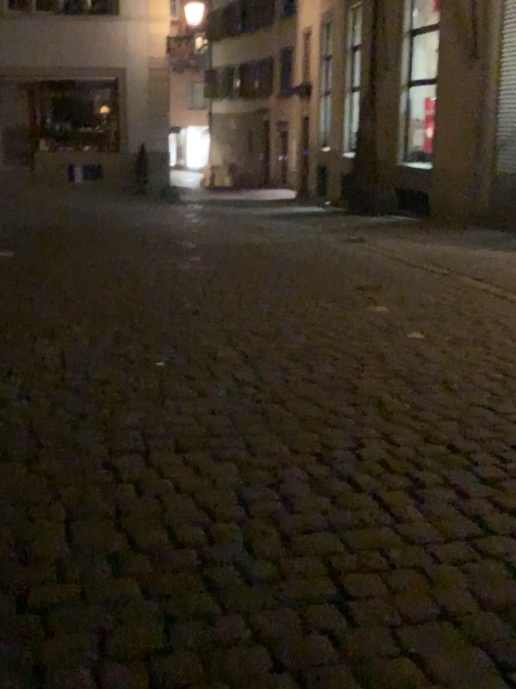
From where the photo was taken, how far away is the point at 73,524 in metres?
2.90

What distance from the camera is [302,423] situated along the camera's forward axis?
3.94 metres

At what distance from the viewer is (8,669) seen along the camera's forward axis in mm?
2138

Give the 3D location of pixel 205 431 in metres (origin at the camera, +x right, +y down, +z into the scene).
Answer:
(-0.23, 0.38, 3.80)

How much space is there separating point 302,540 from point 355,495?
16.2 inches

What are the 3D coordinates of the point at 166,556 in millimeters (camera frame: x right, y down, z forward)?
(-288, 654, 2732)

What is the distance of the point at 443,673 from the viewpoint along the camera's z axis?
223cm

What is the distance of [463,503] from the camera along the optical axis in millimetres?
3187

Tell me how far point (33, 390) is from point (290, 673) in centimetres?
236

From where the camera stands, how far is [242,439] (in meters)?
3.73

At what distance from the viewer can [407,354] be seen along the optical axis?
498cm

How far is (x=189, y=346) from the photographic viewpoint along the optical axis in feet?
16.4

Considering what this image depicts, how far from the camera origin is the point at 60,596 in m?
2.47

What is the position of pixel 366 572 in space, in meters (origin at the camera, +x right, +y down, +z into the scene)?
(0.33, 0.68, 2.70)
